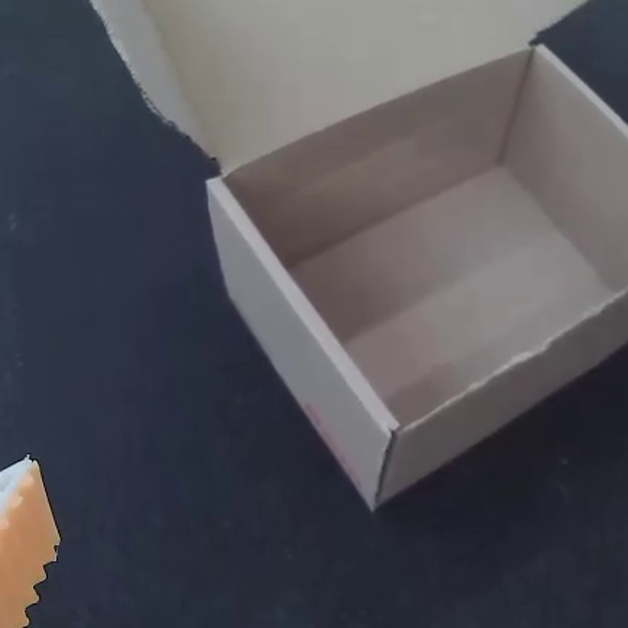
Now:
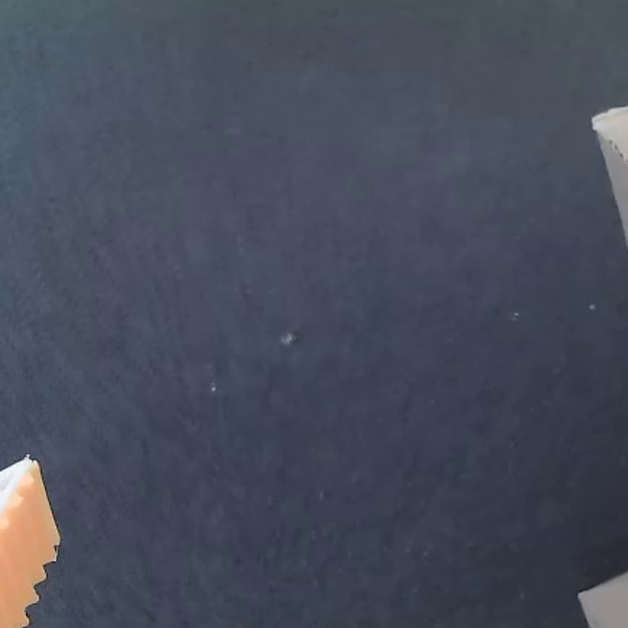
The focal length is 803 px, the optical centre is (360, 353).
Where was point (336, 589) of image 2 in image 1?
[69, 369]
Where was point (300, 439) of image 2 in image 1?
[27, 280]
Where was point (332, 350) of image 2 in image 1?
[40, 219]
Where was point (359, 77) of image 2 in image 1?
[42, 54]
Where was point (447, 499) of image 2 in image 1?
[137, 285]
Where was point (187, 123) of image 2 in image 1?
out of view
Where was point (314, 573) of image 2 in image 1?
[52, 363]
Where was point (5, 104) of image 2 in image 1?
out of view
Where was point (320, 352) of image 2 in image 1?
[33, 223]
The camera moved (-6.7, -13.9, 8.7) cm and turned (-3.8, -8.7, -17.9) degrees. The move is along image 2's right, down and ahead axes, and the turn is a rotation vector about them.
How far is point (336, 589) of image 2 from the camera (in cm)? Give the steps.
Same point in image 1: (69, 369)
Lens distortion: too large to triangulate
Depth by eye ≈ 28.7 cm
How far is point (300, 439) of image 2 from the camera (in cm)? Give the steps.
Same point in image 1: (27, 280)
Lens distortion: too large to triangulate
Depth by eye ≈ 30.9 cm
